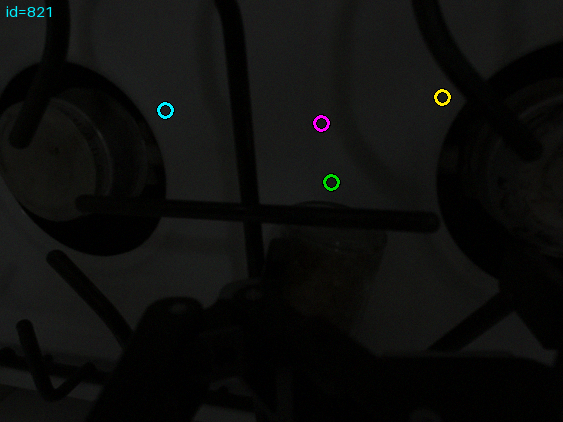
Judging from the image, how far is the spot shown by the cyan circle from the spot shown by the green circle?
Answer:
8.4cm
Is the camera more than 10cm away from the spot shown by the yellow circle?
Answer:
Yes
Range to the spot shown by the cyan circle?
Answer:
20.4cm
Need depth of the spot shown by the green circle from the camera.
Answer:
18.9cm
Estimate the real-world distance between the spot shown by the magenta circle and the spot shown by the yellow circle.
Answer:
5.0cm
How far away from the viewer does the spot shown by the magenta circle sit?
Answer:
18.2cm
